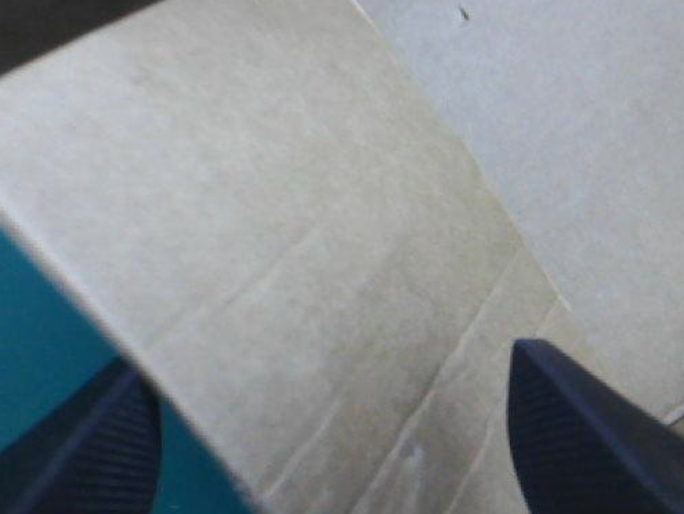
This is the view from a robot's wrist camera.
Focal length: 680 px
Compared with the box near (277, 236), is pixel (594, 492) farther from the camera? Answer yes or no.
no
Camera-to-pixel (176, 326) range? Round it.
11 cm
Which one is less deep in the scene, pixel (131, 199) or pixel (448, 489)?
pixel (131, 199)
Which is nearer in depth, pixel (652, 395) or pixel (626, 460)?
pixel (626, 460)
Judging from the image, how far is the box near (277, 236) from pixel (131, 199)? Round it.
3 cm
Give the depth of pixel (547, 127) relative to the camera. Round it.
20 cm
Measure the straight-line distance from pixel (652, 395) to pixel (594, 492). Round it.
15 cm
